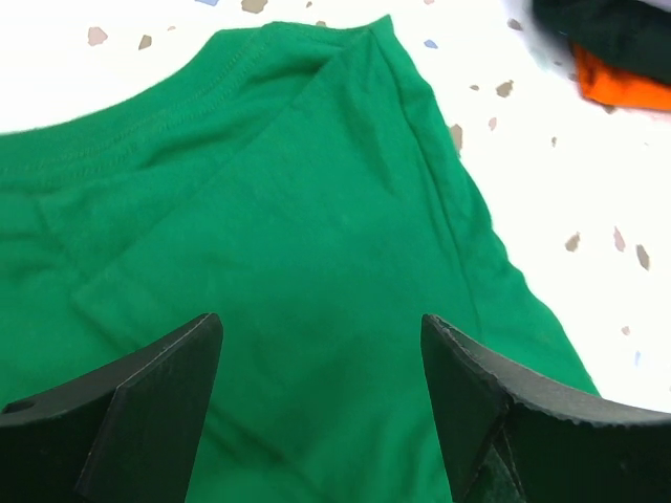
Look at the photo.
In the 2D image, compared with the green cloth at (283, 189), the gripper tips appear lower.
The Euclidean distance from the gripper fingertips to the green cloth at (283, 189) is 76 mm.
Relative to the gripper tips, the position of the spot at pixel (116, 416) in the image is lower.
